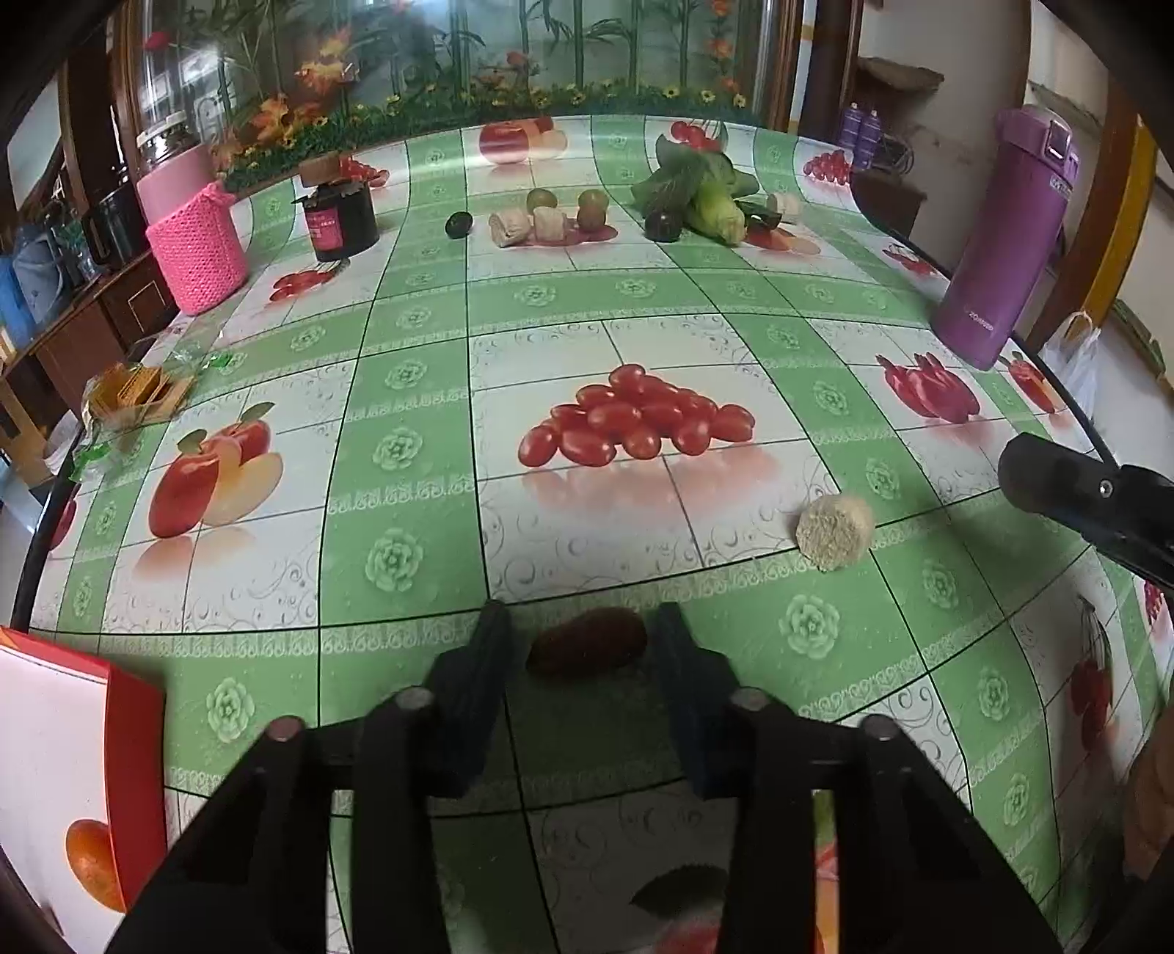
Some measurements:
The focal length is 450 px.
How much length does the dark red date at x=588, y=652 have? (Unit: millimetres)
approx. 33mm
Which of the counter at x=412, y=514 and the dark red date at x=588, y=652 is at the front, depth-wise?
the dark red date
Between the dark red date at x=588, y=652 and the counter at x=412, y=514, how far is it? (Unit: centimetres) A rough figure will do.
approx. 8cm
